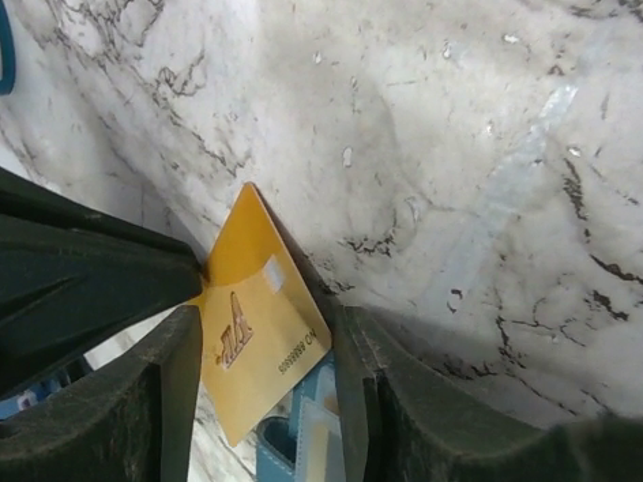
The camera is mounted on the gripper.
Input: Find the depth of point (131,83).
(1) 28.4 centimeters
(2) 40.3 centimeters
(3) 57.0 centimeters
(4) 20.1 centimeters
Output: (4)
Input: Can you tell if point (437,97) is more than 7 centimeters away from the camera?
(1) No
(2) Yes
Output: (2)
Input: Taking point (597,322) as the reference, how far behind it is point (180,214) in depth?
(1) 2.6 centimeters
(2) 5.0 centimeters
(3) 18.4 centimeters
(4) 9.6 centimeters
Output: (4)
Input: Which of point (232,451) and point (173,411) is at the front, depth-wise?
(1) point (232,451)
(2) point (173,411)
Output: (2)
